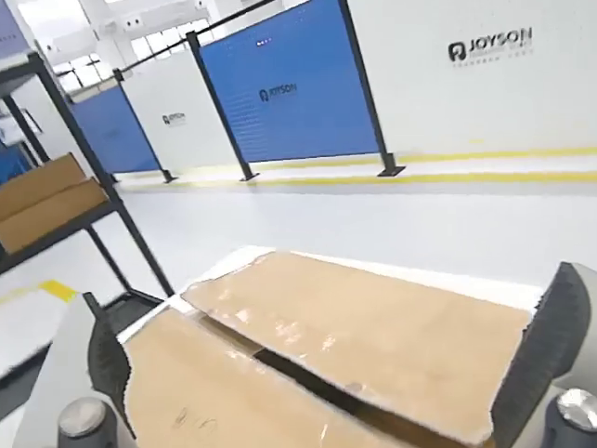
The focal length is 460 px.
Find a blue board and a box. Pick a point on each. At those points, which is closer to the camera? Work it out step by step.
Blue board: at (286, 82), depth ≈ 289.0 cm
Box: at (46, 197), depth ≈ 99.0 cm
Compare the depths: 99.0 < 289.0
Answer: box
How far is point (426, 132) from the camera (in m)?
2.531
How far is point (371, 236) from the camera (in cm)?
210.0
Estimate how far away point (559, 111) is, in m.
2.044
